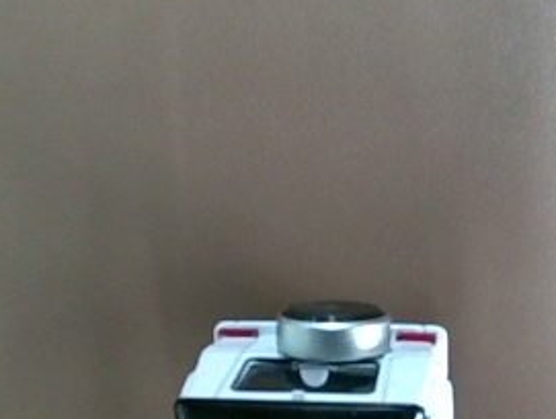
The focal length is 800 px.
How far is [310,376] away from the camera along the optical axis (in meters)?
0.14

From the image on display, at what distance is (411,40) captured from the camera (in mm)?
170

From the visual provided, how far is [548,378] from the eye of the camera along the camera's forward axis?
16.7 centimetres

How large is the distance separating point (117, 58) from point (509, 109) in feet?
0.29

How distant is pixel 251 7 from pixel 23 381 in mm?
104

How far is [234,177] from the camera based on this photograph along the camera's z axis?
18.2 centimetres

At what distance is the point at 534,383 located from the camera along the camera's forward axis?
6.60 inches

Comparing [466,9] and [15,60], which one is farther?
[15,60]

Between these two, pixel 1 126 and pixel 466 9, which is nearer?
pixel 466 9

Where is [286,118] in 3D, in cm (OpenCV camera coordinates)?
(0.2, -2.0, 17.8)

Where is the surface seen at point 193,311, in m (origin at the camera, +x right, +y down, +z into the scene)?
(-0.019, 0.024, 0.186)

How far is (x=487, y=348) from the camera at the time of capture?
170 millimetres

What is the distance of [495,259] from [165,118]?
0.08 meters

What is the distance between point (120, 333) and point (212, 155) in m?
0.05

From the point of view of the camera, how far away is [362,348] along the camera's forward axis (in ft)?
0.46

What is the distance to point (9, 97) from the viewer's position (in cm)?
19.4

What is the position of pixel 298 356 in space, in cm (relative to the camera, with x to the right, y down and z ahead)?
(0.4, 2.6, 14.0)

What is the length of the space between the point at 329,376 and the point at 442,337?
0.117ft

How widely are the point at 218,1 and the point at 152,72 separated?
22 millimetres

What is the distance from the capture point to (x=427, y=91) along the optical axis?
170 millimetres
